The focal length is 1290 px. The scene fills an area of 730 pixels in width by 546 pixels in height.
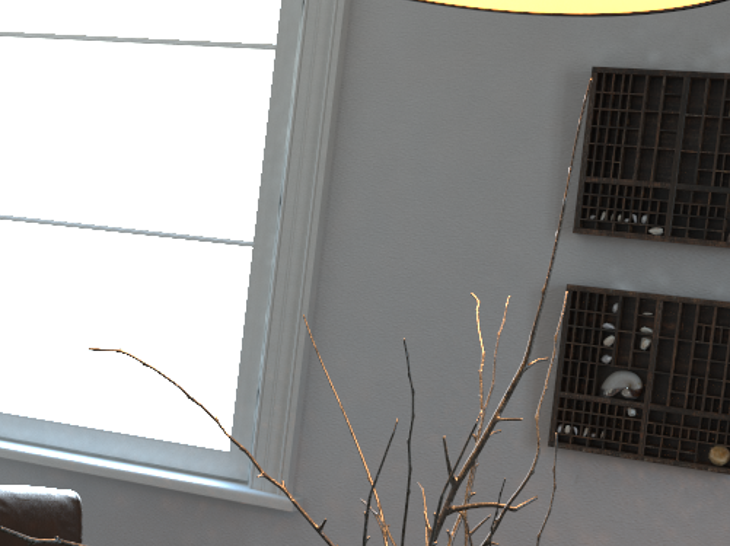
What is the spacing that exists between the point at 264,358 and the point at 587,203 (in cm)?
99

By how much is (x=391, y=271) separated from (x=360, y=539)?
0.73m

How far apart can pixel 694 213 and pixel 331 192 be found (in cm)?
98

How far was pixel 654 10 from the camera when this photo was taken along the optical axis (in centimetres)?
132

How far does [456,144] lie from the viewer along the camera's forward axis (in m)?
3.45

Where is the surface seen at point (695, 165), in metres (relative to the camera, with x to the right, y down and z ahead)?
(0.80, -0.26, 3.16)

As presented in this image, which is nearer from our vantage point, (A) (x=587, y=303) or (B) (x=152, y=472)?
(A) (x=587, y=303)

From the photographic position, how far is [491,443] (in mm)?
3364

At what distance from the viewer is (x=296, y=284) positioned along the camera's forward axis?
357cm

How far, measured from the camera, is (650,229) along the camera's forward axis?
10.5ft

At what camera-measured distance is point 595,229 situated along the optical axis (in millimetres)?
3251

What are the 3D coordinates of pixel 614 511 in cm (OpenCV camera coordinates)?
(63, 61, 324)

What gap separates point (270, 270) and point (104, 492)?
833mm

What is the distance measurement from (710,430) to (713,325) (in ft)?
0.84

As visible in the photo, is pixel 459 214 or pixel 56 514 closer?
pixel 56 514

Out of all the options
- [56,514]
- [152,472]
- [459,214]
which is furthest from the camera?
[152,472]

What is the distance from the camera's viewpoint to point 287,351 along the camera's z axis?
3.57 meters

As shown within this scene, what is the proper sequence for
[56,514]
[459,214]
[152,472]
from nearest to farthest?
[56,514] < [459,214] < [152,472]

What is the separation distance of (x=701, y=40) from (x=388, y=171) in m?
0.87

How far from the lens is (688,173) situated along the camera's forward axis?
127 inches

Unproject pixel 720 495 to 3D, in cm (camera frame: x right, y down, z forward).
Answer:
(88, 55, 315)

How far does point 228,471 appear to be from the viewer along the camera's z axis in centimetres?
368
